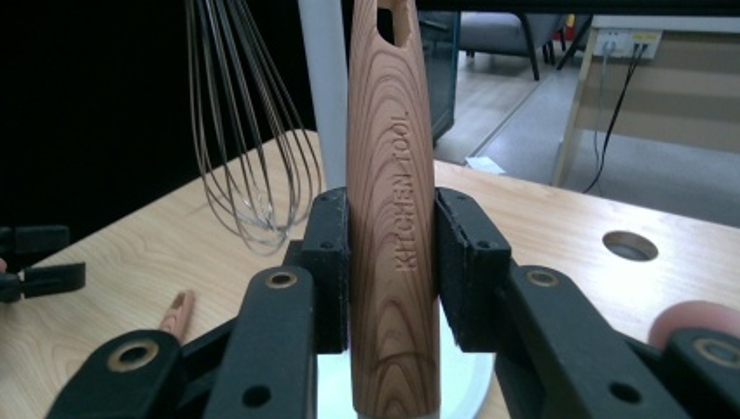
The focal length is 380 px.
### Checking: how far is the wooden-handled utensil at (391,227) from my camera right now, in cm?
About 9 cm from the camera.

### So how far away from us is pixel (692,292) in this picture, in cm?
Depth: 34 cm.

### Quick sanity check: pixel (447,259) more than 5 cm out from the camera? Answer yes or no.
Yes

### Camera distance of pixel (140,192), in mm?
Pixel (140,192) sits about 1184 mm away.

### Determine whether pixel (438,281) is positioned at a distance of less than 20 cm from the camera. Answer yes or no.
Yes

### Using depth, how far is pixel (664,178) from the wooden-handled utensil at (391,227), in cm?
Around 210 cm, point to point.

